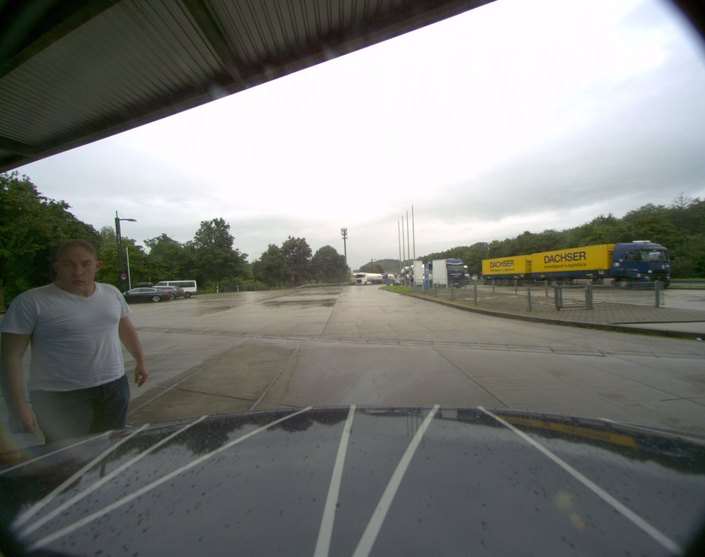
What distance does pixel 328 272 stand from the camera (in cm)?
6525

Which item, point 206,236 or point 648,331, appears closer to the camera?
point 648,331

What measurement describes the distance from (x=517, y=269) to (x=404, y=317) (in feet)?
93.3

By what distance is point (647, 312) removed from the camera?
27.8 feet

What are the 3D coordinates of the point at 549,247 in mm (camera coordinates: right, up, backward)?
(38395, 6592, -48510)

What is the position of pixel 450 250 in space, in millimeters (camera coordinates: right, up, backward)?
(30440, 9816, -78250)

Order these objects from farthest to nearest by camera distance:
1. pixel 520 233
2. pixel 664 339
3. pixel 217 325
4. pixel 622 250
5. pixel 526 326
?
pixel 520 233
pixel 622 250
pixel 217 325
pixel 526 326
pixel 664 339

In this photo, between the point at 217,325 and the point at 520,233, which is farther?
the point at 520,233

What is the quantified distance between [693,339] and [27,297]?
10.0 m

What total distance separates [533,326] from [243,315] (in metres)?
11.8

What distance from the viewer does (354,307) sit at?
14.3m

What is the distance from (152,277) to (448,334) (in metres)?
44.3

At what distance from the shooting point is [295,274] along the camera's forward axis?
183 ft

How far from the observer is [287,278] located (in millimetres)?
56571

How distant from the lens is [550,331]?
7.21m

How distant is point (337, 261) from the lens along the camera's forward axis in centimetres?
6442

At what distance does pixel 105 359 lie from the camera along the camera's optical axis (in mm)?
1623

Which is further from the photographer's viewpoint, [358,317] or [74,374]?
[358,317]

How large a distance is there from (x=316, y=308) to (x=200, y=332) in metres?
6.96

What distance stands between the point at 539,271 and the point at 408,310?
24.7 m

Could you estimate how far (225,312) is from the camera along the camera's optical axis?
13580 millimetres

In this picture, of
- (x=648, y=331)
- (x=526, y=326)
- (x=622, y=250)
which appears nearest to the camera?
(x=648, y=331)

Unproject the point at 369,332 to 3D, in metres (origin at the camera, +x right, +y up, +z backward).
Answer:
(0.47, -1.57, -7.55)
